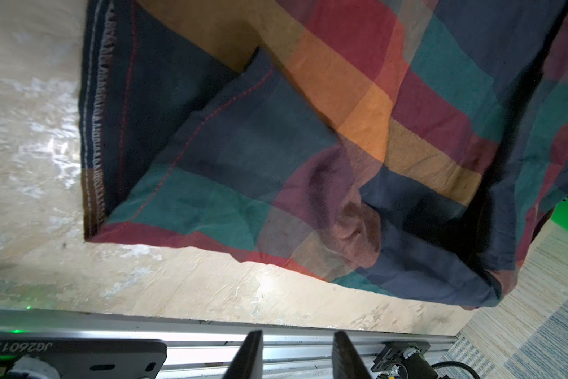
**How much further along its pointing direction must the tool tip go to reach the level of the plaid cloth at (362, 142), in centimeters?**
11.9 centimeters

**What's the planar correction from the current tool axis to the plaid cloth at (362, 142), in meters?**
Right by 0.051 meters; up by 0.047 meters

